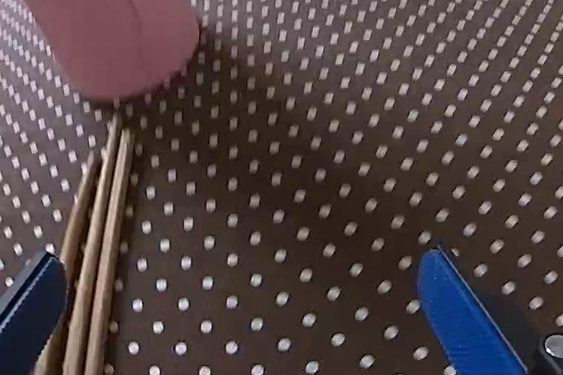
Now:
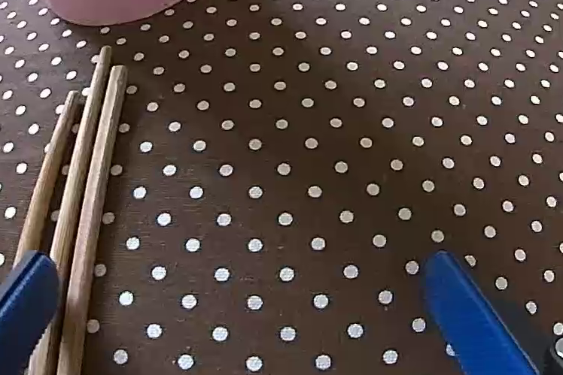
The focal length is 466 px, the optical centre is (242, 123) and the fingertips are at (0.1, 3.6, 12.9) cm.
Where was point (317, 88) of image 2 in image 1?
[304, 144]
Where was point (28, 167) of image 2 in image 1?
[62, 214]
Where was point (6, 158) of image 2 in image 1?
[44, 209]
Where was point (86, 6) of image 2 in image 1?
[98, 83]
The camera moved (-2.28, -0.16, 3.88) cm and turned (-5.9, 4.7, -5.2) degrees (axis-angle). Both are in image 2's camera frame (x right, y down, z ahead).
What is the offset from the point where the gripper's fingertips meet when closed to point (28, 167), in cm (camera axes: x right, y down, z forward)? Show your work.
In image 1: (62, 214)
Lens distortion: too large to triangulate
Depth ≈ 14.5 cm
Right of the camera ≈ -7.2 cm
Down from the camera ≈ 1.5 cm
Offset = (right, down, depth) - fingertips = (-7.2, 1.5, 14.5) - (0.1, 3.6, 12.9) = (-7.3, -2.1, 1.6) cm
Between the fingers? no
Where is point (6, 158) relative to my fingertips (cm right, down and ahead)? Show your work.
In image 1: (44, 209)
Lens distortion: too large to triangulate
Depth ≈ 14.7 cm
Right of the camera ≈ -8.2 cm
Down from the camera ≈ 1.2 cm
Offset = (right, down, depth) - fingertips = (-8.2, 1.2, 14.7) - (0.1, 3.6, 12.9) = (-8.3, -2.4, 1.8) cm
Between the fingers? no
